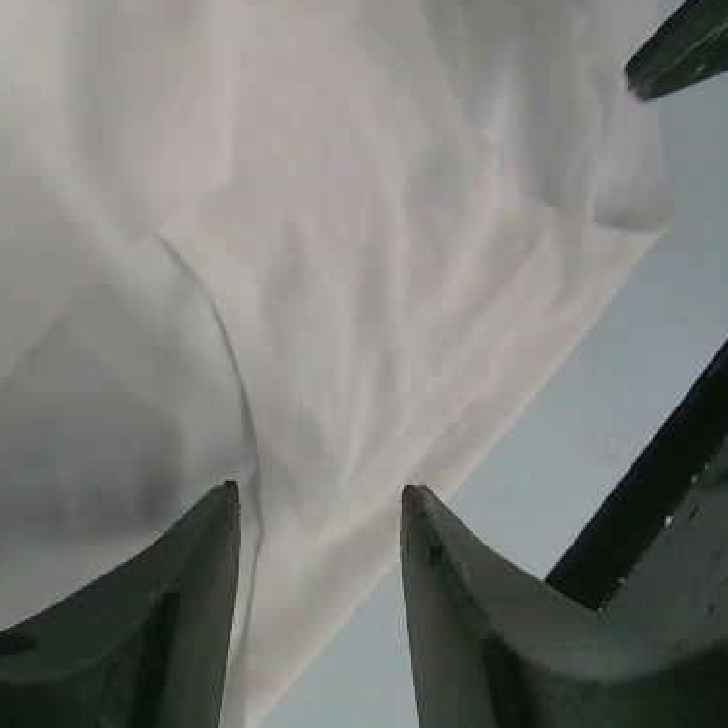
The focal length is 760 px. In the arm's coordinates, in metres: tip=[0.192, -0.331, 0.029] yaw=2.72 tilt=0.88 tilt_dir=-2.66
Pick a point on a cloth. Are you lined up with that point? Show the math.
Cloth: pixel (84, 238)
Spot straight below the gripper: (257, 476)
Error right in the picture: about -0.035 m
Error up in the picture: about 0.051 m
Picture right, in the arm's axes = (cos(yaw), sin(yaw)) = (cos(2.72), sin(2.72)) = (-0.912, 0.409)
Picture up, in the arm's axes = (-sin(yaw), cos(yaw)) = (-0.409, -0.912)
Move = error right * picture right + error up * picture up = -0.035 * (-0.912, 0.409) + 0.051 * (-0.409, -0.912) = (0.011, -0.061) m
Target = tip + move = (0.192, -0.331) + (0.011, -0.061) = (0.203, -0.392) m
Length of the move = sqrt(0.011^2 + (-0.061)^2) = 0.062 m
Lined up (within 0.02 m)? 0.062 >= 0.02, so no
